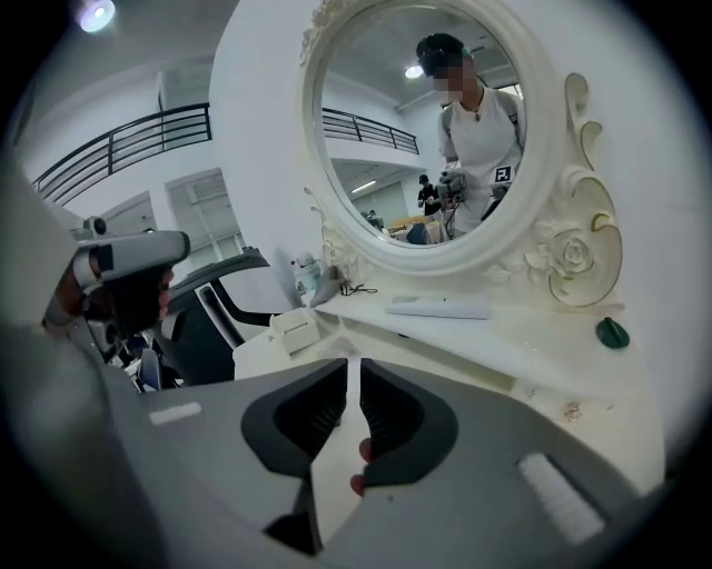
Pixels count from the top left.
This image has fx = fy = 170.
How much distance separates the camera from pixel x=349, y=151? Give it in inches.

About 120.9 in.

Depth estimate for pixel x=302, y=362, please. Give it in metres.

About 0.379 m.

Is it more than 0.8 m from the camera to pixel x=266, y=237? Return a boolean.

True

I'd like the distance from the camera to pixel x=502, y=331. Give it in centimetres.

About 18.6 cm.

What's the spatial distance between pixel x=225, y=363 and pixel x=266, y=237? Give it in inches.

About 31.8 in.

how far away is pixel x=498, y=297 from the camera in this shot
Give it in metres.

About 0.227 m.

